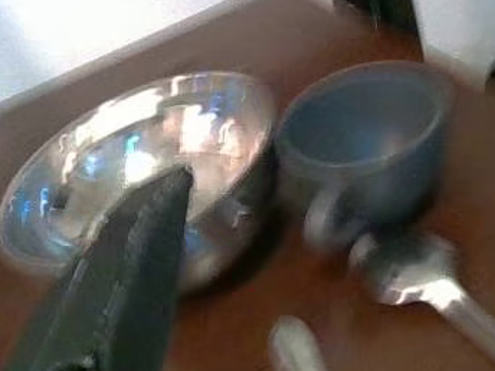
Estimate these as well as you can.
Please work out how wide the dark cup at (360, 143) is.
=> 89 mm
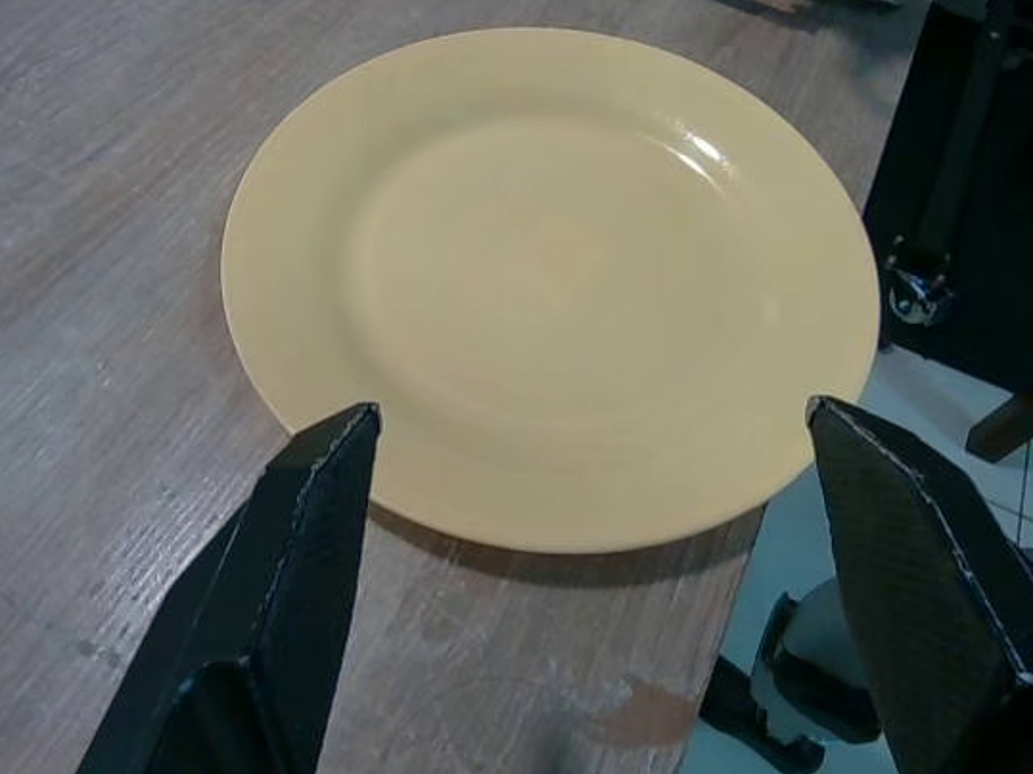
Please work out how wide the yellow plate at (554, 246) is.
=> 197 mm
